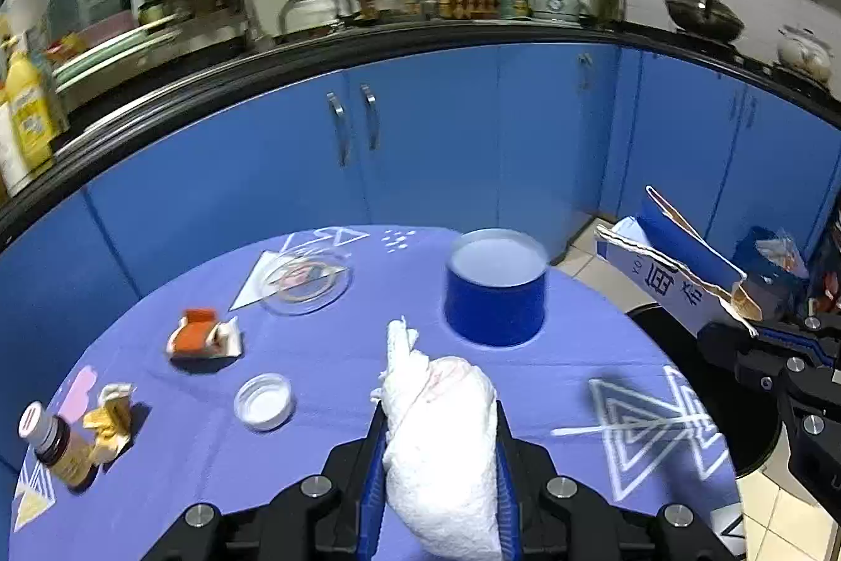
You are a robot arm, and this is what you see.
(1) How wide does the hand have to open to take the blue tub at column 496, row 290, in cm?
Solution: Around 6.7 cm
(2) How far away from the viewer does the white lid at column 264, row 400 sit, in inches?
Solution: Around 9.4 in
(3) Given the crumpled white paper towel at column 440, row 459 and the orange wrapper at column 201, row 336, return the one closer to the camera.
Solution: The crumpled white paper towel
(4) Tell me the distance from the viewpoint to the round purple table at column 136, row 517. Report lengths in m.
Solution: Around 0.177 m
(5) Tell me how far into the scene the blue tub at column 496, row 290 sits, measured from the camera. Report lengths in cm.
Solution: Around 24.4 cm
